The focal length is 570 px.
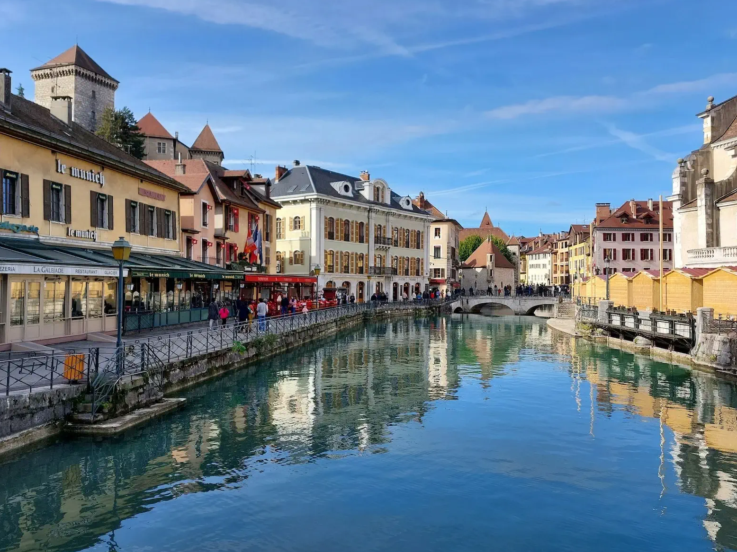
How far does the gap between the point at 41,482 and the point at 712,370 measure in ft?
78.7

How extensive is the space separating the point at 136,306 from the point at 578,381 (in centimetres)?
1884

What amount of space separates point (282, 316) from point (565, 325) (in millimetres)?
27523

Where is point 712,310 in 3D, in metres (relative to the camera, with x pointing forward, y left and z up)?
(24.50, -14.79, -1.49)

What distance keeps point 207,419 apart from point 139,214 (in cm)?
1401

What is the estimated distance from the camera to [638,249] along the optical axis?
7058cm

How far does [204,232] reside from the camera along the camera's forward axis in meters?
34.4

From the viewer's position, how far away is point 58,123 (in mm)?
23803

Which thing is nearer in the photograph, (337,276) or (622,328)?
(622,328)

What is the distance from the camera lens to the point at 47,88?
2646 inches

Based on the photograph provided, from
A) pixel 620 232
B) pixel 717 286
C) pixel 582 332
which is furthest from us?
pixel 620 232

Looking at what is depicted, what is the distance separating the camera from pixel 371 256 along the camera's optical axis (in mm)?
61291

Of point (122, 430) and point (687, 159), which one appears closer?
point (122, 430)

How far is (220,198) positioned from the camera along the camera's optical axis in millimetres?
36142

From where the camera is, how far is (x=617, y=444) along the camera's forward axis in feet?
46.3

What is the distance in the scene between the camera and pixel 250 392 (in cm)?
1922

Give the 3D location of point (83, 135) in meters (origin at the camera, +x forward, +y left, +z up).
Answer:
(24.81, 12.48, 6.18)

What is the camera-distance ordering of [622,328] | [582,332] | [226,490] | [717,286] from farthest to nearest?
[582,332], [622,328], [717,286], [226,490]

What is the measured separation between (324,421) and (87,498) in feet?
22.7

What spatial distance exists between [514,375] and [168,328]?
15581mm

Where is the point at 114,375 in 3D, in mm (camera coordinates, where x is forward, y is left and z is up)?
(13623, 6077, -2378)

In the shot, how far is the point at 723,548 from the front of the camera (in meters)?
8.70

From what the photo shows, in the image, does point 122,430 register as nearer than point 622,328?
Yes
